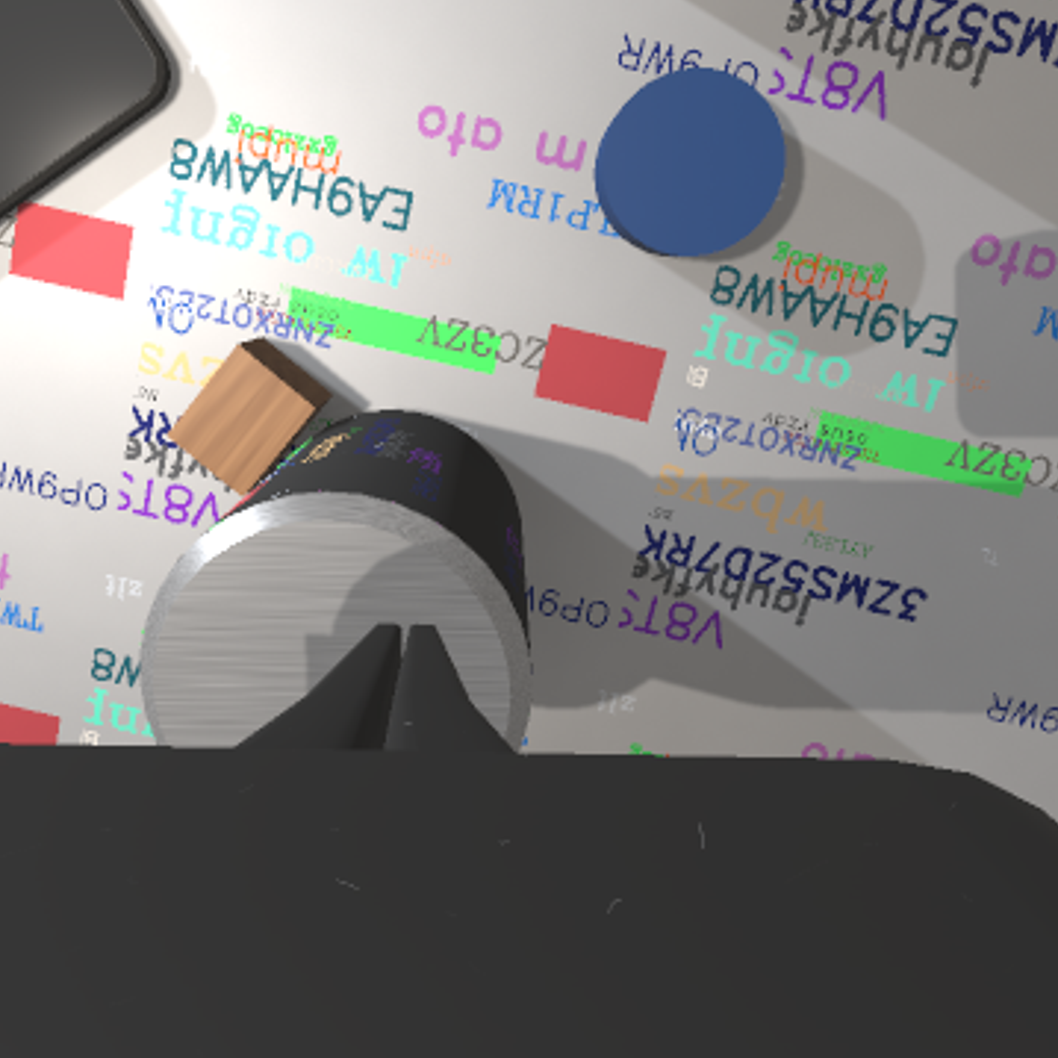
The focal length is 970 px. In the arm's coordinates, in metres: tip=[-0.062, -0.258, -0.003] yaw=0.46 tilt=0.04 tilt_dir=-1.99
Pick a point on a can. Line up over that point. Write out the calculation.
Can: at (343, 576)
Spot straight below the gripper: (415, 629)
Error right in the picture: about -0.013 m
Error up in the picture: about 0.009 m
Picture right, in the arm's axes = (cos(yaw), sin(yaw)) = (cos(0.46), sin(0.46)) = (0.896, 0.444)
Picture up, in the arm's axes = (-sin(yaw), cos(yaw)) = (-0.444, 0.896)
Move = error right * picture right + error up * picture up = -0.013 * (0.896, 0.444) + 0.009 * (-0.444, 0.896) = (-0.016, 0.002) m
Target = tip + move = (-0.062, -0.258) + (-0.016, 0.002) = (-0.078, -0.256) m
Distance to move = sqrt((-0.016)^2 + 0.002^2) = 0.016 m
Lined up before the move (within 0.02 m)? 0.016 < 0.02, so yes
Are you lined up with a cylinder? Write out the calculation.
Cylinder: at (691, 163)
Spot straight below the gripper: (415, 629)
Error right in the picture: about 0.060 m
Error up in the picture: about 0.089 m
Picture right, in the arm's axes = (cos(yaw), sin(yaw)) = (cos(0.46), sin(0.46)) = (0.896, 0.444)
Picture up, in the arm's axes = (-sin(yaw), cos(yaw)) = (-0.444, 0.896)
Move = error right * picture right + error up * picture up = 0.060 * (0.896, 0.444) + 0.089 * (-0.444, 0.896) = (0.014, 0.106) m
Target = tip + move = (-0.062, -0.258) + (0.014, 0.106) = (-0.048, -0.152) m
Distance to move = sqrt(0.014^2 + 0.106^2) = 0.107 m
Lined up (within 0.02 m)? 0.107 >= 0.02, so no
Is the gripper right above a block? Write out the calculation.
Block: at (249, 414)
Spot straight below the gripper: (415, 629)
Error right in the picture: about -0.051 m
Error up in the picture: about 0.025 m
Picture right, in the arm's axes = (cos(yaw), sin(yaw)) = (cos(0.46), sin(0.46)) = (0.896, 0.444)
Picture up, in the arm's axes = (-sin(yaw), cos(yaw)) = (-0.444, 0.896)
Move = error right * picture right + error up * picture up = -0.051 * (0.896, 0.444) + 0.025 * (-0.444, 0.896) = (-0.057, 0.000) m
Target = tip + move = (-0.062, -0.258) + (-0.057, 0.000) = (-0.119, -0.258) m
Distance to move = sqrt((-0.057)^2 + 0.000^2) = 0.057 m
Lined up (within 0.02 m)? 0.057 >= 0.02, so no
